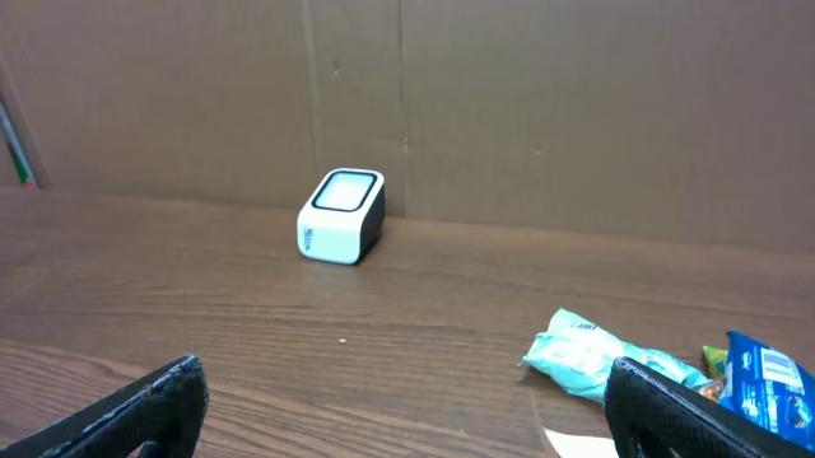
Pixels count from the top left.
Up or down from the gripper's aim in the wrist cam: how far to the blue packet located at (768, 393)? Answer in cm. Roughly is fine.
Down: 11 centimeters
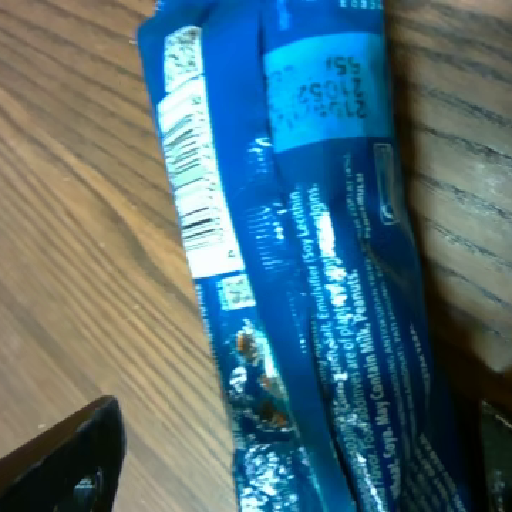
Up or down from the gripper's aim in the wrist cam: how far to the blue packet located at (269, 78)? Answer in cm. Roughly is fine.
Up: 7 centimeters
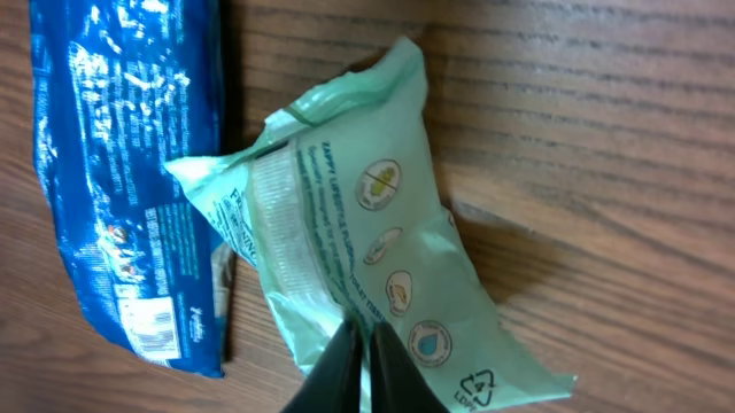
Up or down from the gripper's aim in the wrist cam: how far to the blue packet located at (126, 56)? Answer in cm. Roughly is fine.
Up: 7 centimeters
